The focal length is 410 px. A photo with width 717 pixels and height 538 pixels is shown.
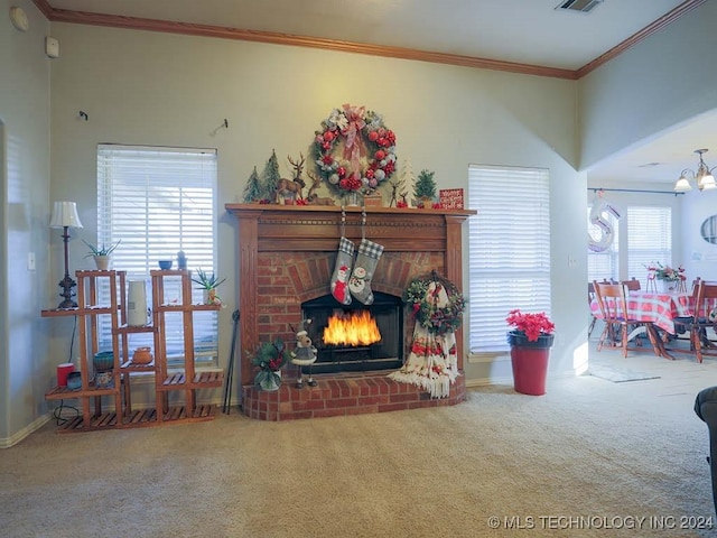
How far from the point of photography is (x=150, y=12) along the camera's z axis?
10.1ft

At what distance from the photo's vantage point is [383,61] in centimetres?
362

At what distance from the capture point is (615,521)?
5.83 feet

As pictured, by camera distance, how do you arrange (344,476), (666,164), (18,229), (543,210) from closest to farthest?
1. (344,476)
2. (18,229)
3. (543,210)
4. (666,164)

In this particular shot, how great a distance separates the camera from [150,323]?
3049mm

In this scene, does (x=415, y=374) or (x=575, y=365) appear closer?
(x=415, y=374)

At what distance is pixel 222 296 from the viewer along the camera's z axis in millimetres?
3324

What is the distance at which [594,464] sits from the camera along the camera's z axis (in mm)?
2273

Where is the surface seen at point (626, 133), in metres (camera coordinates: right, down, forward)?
(2.38, -1.20, 3.63)

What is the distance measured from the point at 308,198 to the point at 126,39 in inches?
72.6

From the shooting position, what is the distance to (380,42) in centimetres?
350

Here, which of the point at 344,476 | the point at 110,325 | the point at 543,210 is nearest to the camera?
the point at 344,476

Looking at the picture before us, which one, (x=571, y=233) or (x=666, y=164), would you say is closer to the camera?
(x=571, y=233)

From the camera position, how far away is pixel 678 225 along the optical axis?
7.09 metres

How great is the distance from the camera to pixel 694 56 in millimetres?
3057

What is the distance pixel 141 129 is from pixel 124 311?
4.62 ft

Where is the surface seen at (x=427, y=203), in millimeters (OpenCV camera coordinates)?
(584, -556, 3477)

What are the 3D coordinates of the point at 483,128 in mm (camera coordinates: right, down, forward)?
(1174, -1321, 3854)

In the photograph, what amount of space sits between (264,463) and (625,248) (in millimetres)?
6728

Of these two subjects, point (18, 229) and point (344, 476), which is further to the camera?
point (18, 229)

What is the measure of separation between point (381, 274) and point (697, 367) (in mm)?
3892

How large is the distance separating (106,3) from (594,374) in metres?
5.29

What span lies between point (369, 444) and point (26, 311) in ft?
7.98
